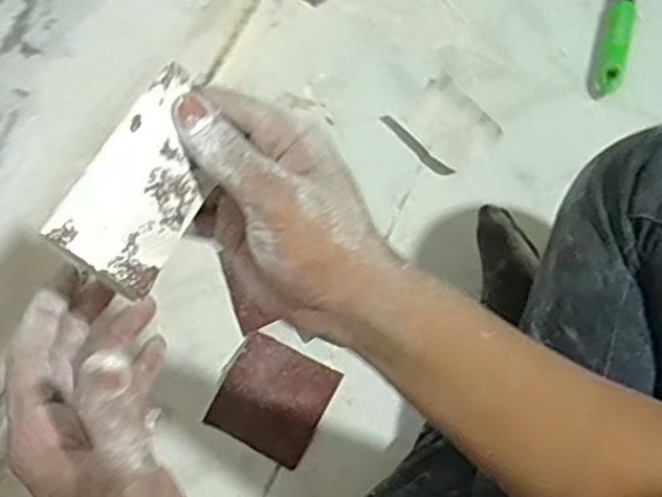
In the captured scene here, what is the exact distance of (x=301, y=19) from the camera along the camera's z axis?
34.60 inches

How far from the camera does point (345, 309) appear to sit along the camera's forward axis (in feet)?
1.121

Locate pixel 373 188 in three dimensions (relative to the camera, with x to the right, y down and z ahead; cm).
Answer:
(4.6, -6.6, 79.2)

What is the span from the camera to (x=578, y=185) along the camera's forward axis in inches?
21.55

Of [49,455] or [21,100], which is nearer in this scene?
[49,455]

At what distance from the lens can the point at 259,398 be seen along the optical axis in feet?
2.223

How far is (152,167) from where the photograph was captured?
0.325 metres

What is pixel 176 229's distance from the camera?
340 millimetres

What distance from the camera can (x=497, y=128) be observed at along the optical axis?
2.595 ft

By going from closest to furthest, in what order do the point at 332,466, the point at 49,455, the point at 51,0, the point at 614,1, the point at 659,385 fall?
the point at 49,455, the point at 659,385, the point at 51,0, the point at 332,466, the point at 614,1

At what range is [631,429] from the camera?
352mm

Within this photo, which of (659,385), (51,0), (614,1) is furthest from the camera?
(614,1)

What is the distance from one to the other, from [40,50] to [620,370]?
18.65 inches

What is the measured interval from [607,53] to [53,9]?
588 millimetres

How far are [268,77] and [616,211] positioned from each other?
1.522 feet

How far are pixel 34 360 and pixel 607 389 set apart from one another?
0.926 feet

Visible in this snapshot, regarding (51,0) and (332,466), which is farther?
(332,466)

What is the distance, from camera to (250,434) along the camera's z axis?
0.674m

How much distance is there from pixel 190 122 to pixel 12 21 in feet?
0.842

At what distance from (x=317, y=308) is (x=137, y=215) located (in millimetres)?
94

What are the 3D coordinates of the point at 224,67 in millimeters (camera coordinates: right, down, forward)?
(-123, -209, 838)

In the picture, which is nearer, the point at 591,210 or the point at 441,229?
the point at 591,210

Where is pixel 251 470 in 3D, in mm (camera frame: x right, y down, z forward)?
(-72, 202, 663)
